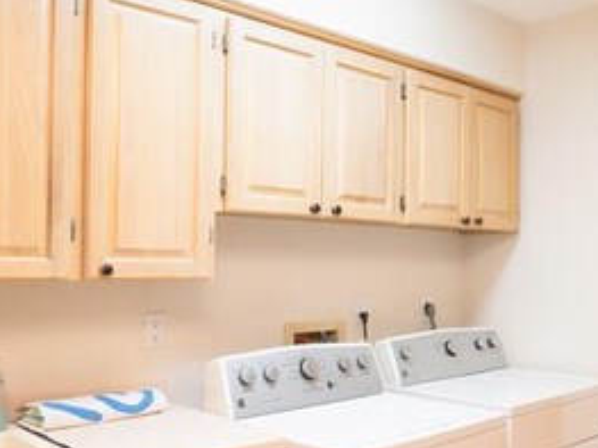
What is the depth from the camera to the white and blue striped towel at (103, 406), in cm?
191.0
